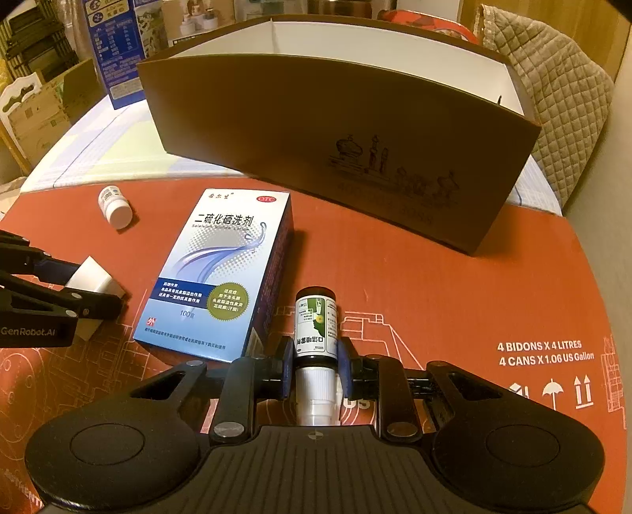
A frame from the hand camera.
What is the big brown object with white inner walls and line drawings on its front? An open cardboard box
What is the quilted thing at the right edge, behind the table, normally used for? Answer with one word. sitting
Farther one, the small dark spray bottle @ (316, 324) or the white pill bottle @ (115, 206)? The white pill bottle.
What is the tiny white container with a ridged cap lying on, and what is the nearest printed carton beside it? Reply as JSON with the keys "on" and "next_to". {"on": "orange-red cardboard sheet", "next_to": "blue and white box"}
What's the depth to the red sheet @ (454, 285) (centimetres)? 19.8 centimetres.
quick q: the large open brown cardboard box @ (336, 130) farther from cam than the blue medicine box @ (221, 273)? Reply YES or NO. YES.
